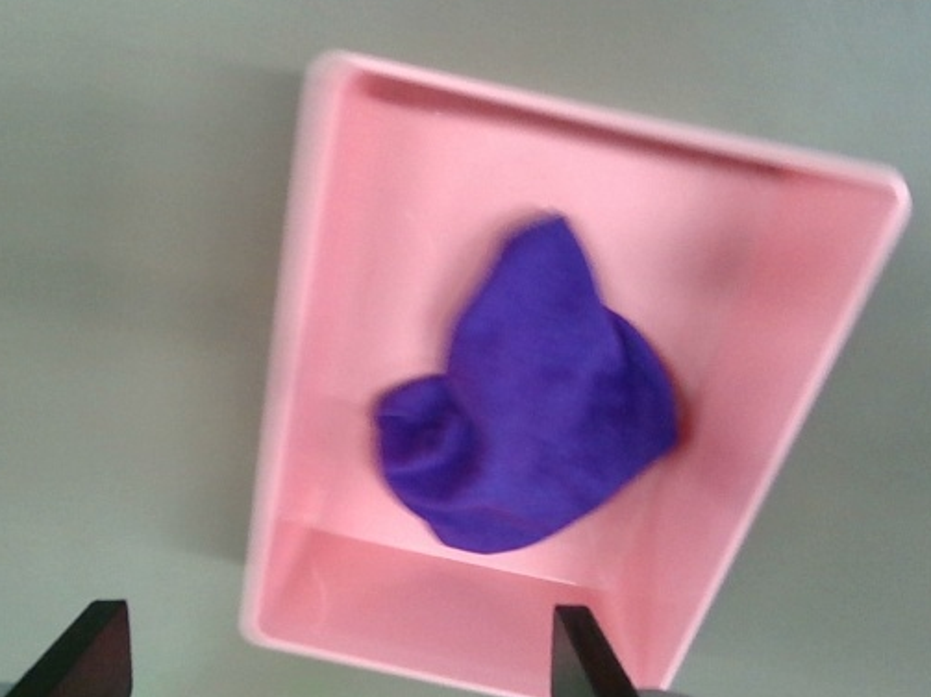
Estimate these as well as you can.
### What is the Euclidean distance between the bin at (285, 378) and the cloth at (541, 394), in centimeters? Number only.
15.5

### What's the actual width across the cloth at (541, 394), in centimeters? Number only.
17.8

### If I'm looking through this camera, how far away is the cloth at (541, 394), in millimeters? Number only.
419

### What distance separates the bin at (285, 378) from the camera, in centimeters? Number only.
35.2

